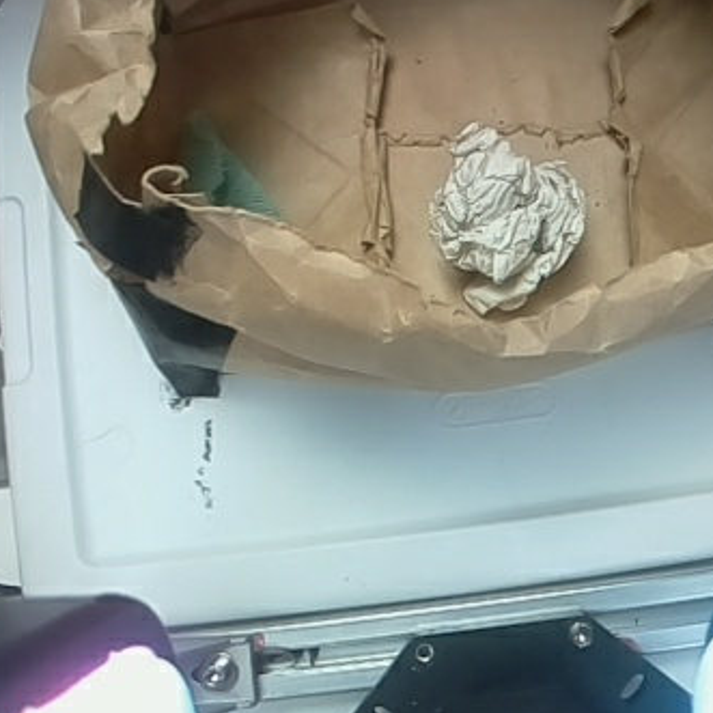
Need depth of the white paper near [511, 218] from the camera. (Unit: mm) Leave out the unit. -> 267
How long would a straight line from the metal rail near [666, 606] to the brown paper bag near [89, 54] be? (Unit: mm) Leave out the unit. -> 285
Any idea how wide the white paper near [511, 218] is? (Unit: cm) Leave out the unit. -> 5.9
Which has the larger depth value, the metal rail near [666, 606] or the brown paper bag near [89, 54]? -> metal rail
